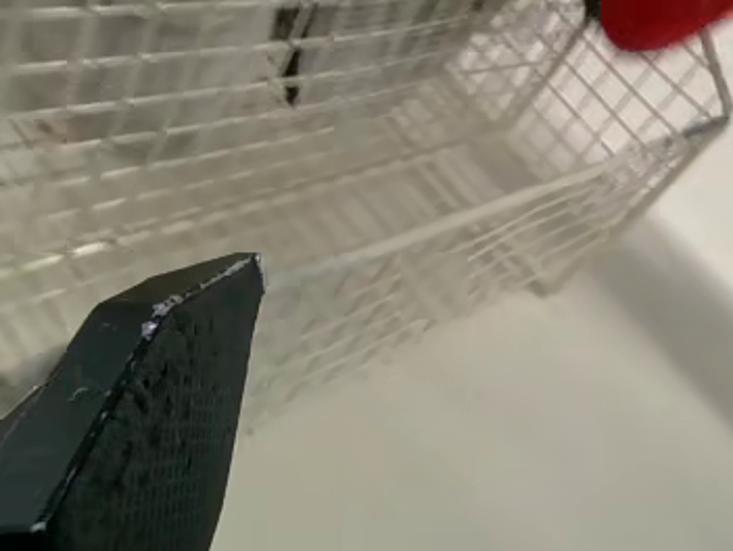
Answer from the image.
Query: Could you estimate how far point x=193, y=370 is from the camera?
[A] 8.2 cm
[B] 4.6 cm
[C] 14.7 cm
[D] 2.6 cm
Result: A
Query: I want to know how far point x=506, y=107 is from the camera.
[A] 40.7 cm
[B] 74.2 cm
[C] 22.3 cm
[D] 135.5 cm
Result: A
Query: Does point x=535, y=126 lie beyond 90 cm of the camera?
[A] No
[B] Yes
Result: A
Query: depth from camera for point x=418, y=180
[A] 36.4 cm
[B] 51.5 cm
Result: A
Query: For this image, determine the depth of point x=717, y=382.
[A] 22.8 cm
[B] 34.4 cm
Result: B
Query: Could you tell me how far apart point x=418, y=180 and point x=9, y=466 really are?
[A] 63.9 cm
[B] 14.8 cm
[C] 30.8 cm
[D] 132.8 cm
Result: C
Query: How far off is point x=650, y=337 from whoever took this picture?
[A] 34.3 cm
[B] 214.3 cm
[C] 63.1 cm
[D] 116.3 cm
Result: A
